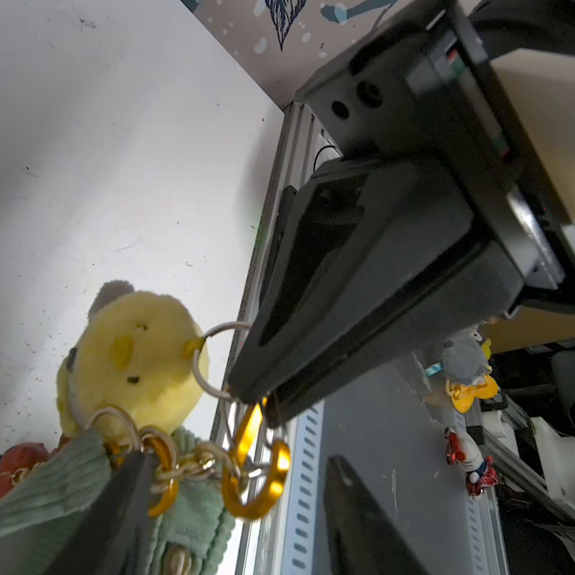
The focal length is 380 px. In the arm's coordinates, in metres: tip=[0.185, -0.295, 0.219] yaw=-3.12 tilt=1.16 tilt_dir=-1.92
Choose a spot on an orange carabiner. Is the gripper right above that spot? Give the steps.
Orange carabiner: pixel (260, 505)
Where the gripper would land: (20, 490)
Gap right in the picture ≈ 0.011 m
Gap up in the picture ≈ -0.007 m
Picture right, in the arm's axes = (cos(yaw), sin(yaw)) = (cos(-3.12), sin(-3.12)) = (-1.000, -0.022)
Picture up, in the arm's axes = (-sin(yaw), cos(yaw)) = (0.022, -1.000)
Move = gap right × picture right + gap up × picture up = 0.011 × (-1.000, -0.022) + (-0.007) × (0.022, -1.000) = (-0.011, 0.007) m
New position = tip + move = (0.185, -0.295) + (-0.011, 0.007) = (0.174, -0.288) m
Distance to move = √((-0.011)² + 0.007²) = 0.013 m
Lined up (within 0.02 m)? 0.013 < 0.02, so yes
